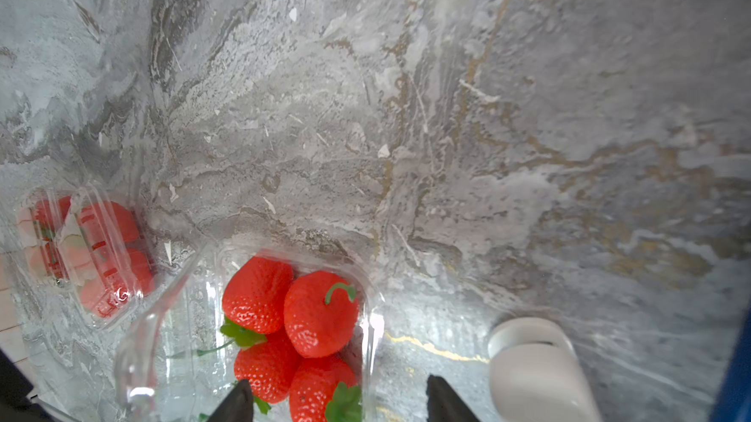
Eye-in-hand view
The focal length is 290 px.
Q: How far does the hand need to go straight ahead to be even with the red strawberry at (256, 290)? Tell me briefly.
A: Roughly 6.5cm.
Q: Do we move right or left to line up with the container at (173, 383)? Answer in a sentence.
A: For the container at (173, 383), it's left.
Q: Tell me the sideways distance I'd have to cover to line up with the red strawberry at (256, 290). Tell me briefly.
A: Just about 4.9cm to the left.
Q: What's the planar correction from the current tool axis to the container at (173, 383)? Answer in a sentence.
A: Shift 16.7cm to the left and 16.0cm down.
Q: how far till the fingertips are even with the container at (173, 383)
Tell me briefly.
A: About 12.4cm.
